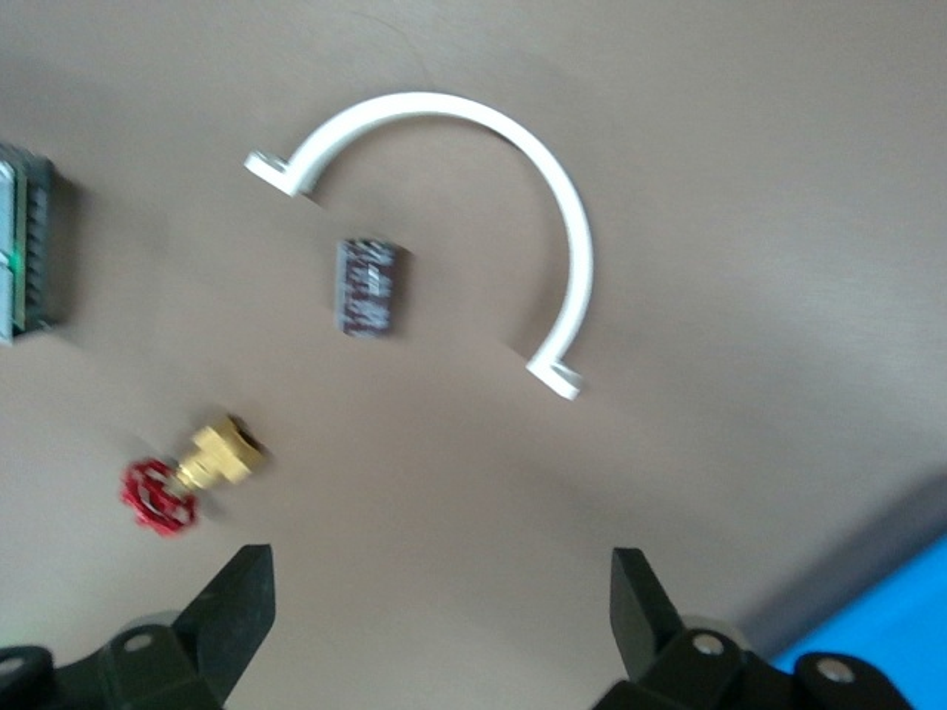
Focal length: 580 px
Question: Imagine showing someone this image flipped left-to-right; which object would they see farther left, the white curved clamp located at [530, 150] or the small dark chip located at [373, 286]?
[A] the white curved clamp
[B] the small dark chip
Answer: [A]

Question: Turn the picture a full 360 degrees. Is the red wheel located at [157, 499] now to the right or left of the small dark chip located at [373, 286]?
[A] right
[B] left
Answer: [B]

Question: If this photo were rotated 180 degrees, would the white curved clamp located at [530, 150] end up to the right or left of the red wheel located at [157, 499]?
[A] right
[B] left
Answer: [B]

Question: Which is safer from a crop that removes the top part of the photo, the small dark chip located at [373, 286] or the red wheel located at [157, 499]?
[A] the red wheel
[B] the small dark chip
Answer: [A]

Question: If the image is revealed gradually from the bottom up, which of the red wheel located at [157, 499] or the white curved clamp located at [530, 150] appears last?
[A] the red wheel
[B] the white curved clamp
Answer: [B]

